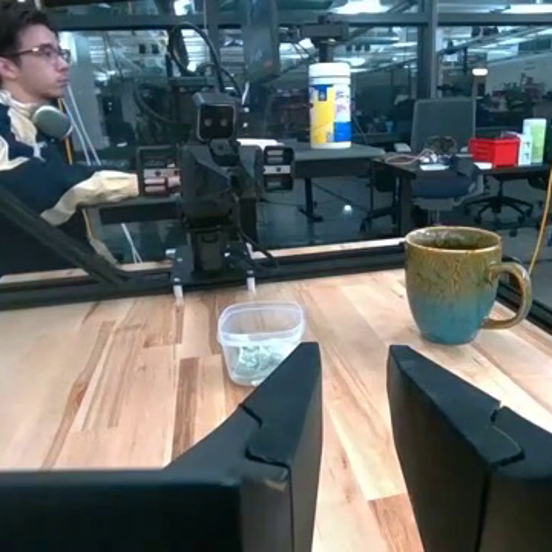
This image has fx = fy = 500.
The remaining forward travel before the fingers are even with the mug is 370 millimetres.
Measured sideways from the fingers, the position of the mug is 127 millimetres to the right.
